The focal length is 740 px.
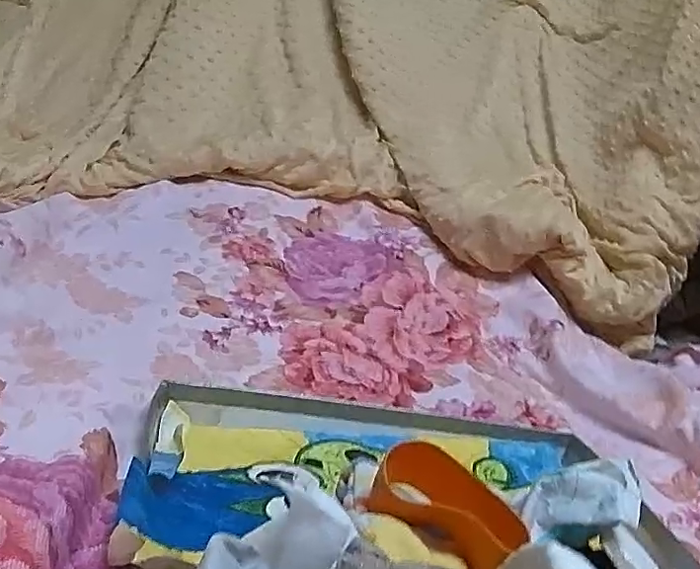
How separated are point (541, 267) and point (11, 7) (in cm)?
89.6

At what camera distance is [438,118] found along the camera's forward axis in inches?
39.15

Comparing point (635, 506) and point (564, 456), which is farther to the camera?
point (564, 456)

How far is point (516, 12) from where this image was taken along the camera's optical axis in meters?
1.12

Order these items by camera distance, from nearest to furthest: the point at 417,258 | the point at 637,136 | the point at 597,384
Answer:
the point at 597,384 < the point at 417,258 < the point at 637,136

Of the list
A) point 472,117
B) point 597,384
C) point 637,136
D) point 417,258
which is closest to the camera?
point 597,384

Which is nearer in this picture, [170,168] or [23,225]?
[23,225]

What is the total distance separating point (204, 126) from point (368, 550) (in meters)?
0.70

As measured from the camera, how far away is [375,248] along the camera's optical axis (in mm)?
850

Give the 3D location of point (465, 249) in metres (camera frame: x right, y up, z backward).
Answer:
(0.133, 0.042, -0.853)

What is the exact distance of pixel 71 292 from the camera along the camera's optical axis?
63.4 centimetres

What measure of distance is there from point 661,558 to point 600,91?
2.529ft

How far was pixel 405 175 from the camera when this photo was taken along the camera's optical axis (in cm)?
91.4

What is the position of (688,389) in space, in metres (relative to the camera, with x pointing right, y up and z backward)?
(0.331, -0.091, -0.663)

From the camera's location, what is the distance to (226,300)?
71.8 cm

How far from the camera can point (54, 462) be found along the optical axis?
384mm

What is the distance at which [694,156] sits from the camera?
871mm

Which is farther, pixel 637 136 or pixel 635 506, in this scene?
pixel 637 136

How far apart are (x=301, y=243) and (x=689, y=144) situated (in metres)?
0.51

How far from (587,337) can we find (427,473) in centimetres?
45.3

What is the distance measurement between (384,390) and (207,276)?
0.710ft

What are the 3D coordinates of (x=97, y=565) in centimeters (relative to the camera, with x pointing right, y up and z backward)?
(-13.0, -14.0, -34.2)

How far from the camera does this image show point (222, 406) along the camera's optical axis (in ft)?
1.80
